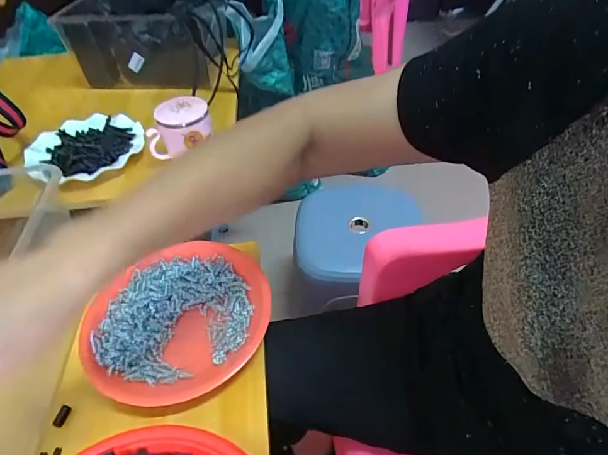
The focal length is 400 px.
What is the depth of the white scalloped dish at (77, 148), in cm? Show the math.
Edges: (24, 165), (145, 131)
Real size ~ 21.0 cm
Apparent size = sqrt((145 - 24)**2 + (165 - 131)**2) = 126 px
Depth = focal length * real size / apparent size = 400 * 21.0 / 126 = 66.7 cm
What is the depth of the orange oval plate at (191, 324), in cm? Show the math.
Edges: (81, 323), (268, 323)
Real size ~ 20.4 cm
Apparent size = 268 - 81 = 187 px
Depth = focal length * real size / apparent size = 400 * 20.4 / 187 = 43.6 cm
